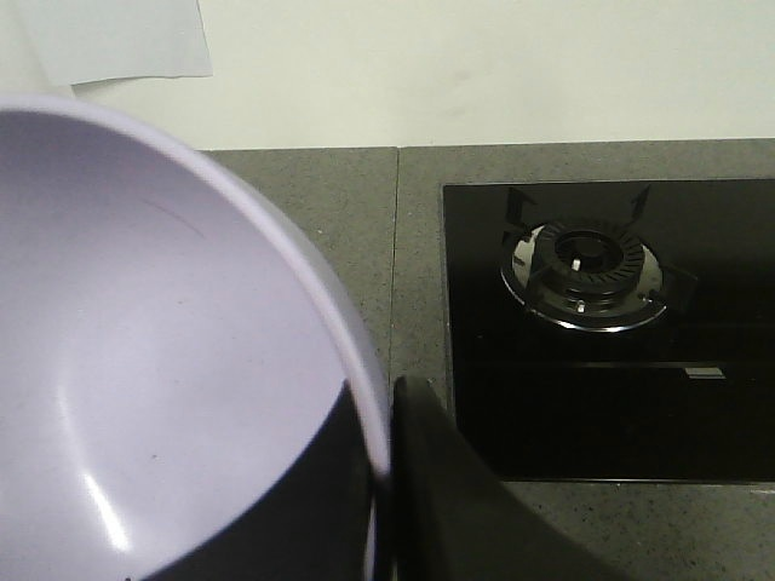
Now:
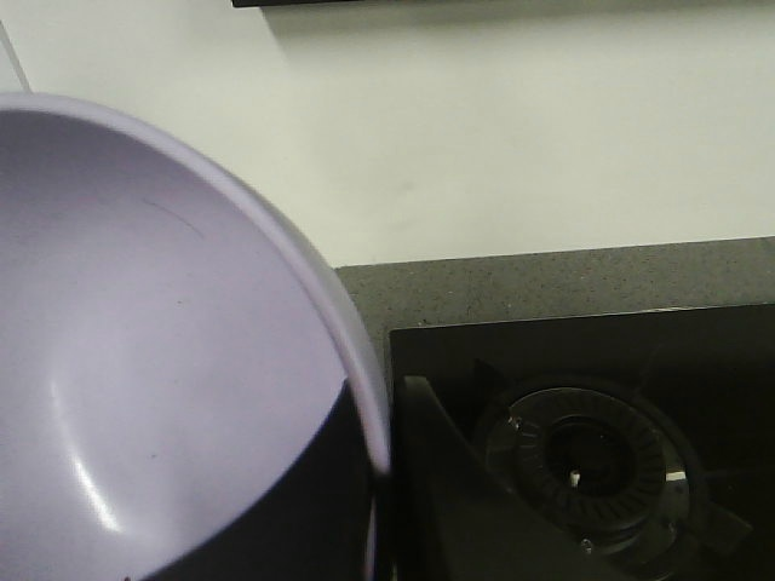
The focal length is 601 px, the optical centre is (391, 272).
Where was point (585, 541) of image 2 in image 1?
[580, 301]
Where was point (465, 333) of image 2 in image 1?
[502, 189]
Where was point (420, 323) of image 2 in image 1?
[467, 182]
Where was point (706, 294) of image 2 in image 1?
[697, 172]
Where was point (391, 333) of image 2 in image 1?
[444, 188]
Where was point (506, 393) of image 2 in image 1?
[530, 220]
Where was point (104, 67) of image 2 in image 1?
out of view
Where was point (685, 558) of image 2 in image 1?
[653, 315]
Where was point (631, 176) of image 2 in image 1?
[643, 76]
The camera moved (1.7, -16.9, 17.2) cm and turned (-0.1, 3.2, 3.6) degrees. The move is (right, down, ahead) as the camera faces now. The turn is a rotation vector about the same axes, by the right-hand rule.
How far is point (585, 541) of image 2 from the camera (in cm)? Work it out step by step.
Match in image 1: (580, 301)
Lens distortion: small
Without the rotation = (580, 301) rotated by (0.1, -3.2, -3.6) degrees = (545, 289)
Shift in y = 289 - 541 = -252 px
Pixels from centre = 289 - 272 = 17 px
Depth = (focal length * move down - pixels from centre * move ahead) / shift = (601 * (-16.9) - 17 * 17.2) / (-252) = (-10156.9 - 292.4) / (-252) = -10449.3 / (-252) = 41.5 cm
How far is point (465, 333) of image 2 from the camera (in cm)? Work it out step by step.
Match in image 1: (502, 189)
Lens distortion: small
Without the rotation = (502, 189) rotated by (0.1, -3.2, -3.6) degrees = (462, 183)
Shift in y = 183 - 333 = -150 px
Pixels from centre = 183 - 272 = -89 px
Depth = (focal length * move down - pixels from centre * move ahead) / shift = (601 * (-16.9) - (-89) * 17.2) / (-150) = (-10156.9 - (-1530.8)) / (-150) = -8626.1 / (-150) = 57.5 cm
